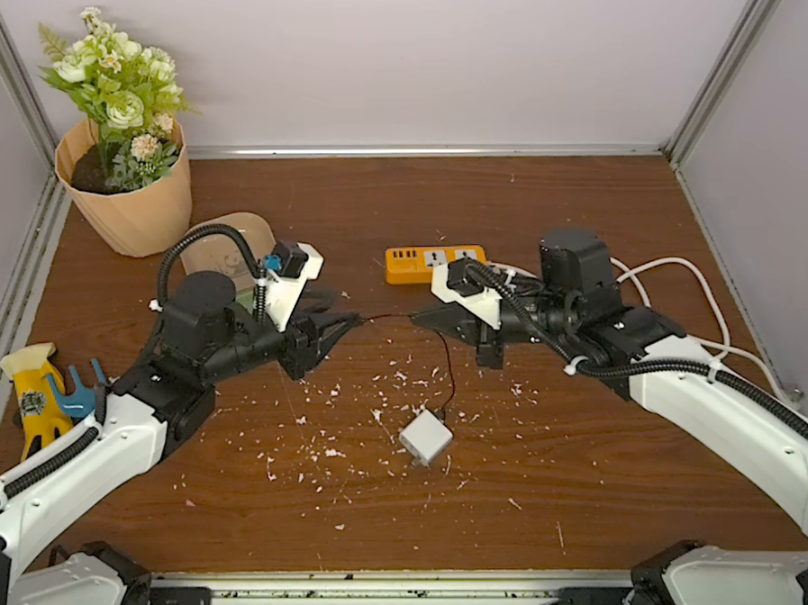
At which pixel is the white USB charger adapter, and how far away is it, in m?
(426, 437), 0.866 m
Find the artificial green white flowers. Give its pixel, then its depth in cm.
(131, 96), 92.7 cm
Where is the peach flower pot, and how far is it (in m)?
(153, 221), 0.988 m
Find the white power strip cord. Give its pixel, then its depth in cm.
(627, 275), 104.8 cm
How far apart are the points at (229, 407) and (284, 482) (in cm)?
13.0
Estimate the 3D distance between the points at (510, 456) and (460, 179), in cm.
50.8
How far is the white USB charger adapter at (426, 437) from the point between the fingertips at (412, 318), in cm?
20.2
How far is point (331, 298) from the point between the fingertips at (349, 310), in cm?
2.6
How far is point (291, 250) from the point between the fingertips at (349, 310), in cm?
14.2
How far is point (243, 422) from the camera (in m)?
0.907
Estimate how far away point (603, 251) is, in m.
0.635
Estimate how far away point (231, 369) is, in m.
0.683
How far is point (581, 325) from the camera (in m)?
0.644
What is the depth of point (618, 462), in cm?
87.0
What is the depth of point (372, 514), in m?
0.830
